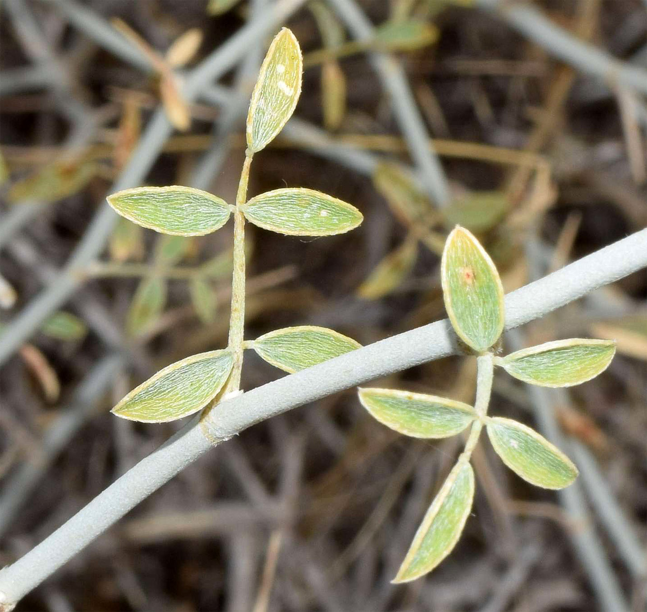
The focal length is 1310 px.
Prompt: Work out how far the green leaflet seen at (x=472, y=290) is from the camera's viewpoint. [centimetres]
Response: around 10.0 cm

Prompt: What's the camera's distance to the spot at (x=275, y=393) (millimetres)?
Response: around 99 mm

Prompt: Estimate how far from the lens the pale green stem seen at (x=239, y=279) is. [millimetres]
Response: around 104 mm

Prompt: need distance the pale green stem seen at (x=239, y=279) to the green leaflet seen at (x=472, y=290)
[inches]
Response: around 0.7 in

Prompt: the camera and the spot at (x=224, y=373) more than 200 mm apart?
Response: nope

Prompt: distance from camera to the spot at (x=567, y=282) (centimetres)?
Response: around 9.5 cm

